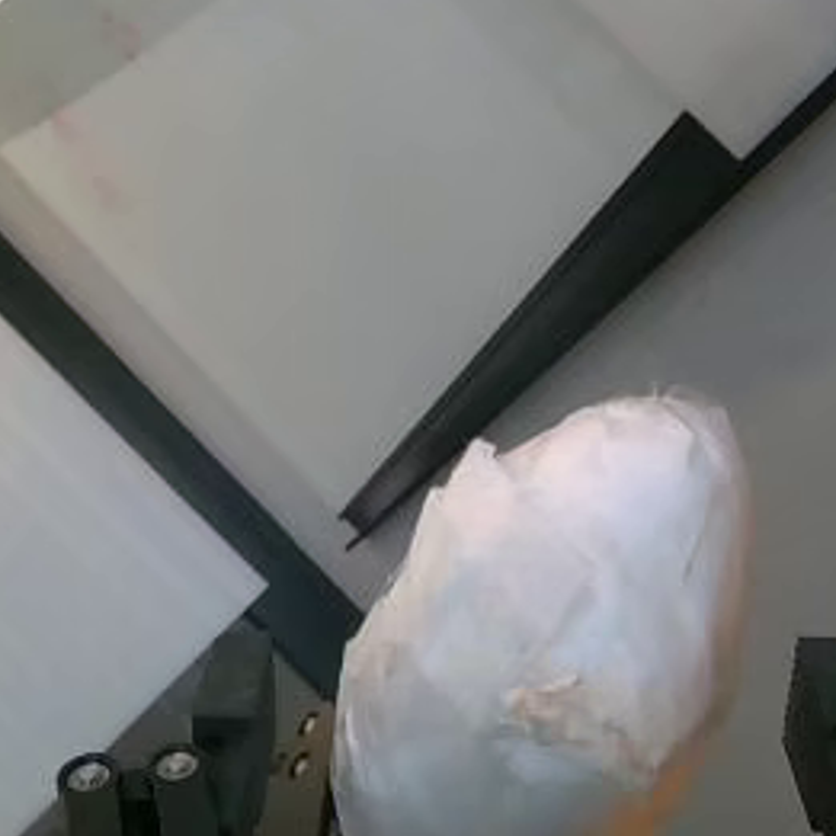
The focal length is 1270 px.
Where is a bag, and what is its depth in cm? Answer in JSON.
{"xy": [546, 655], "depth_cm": 12.5}
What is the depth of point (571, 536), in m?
0.131
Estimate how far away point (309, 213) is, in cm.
125.0
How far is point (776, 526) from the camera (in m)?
1.018
